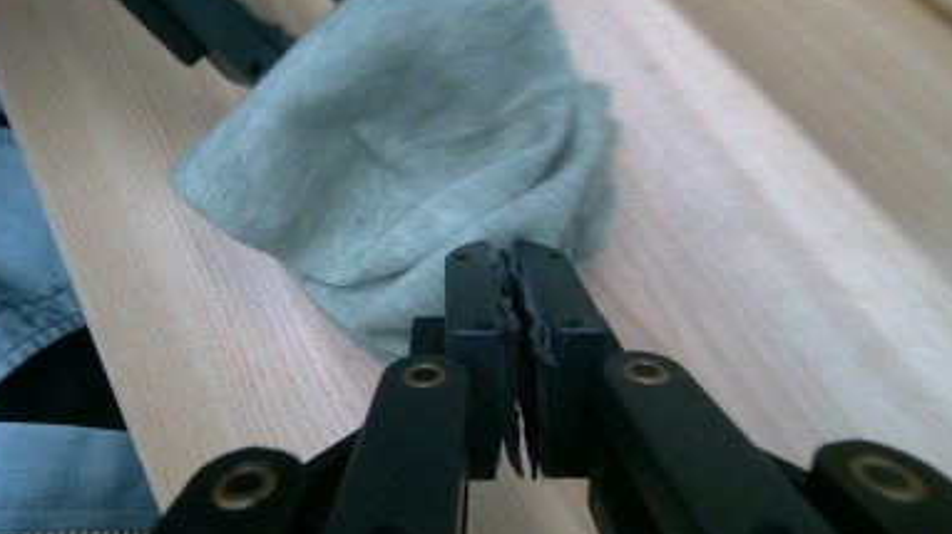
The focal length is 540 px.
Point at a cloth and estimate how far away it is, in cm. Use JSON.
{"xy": [413, 142], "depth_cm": 9.9}
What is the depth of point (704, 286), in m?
0.12
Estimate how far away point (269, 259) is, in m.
0.14
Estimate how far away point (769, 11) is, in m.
0.14
